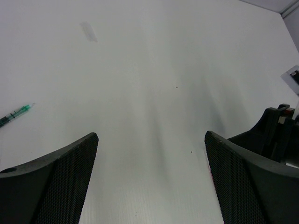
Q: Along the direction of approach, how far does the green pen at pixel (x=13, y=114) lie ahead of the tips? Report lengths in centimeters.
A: I'd say 8.1 cm.
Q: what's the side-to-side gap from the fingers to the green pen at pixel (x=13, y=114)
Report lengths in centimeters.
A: 19.4 cm to the left, approximately.
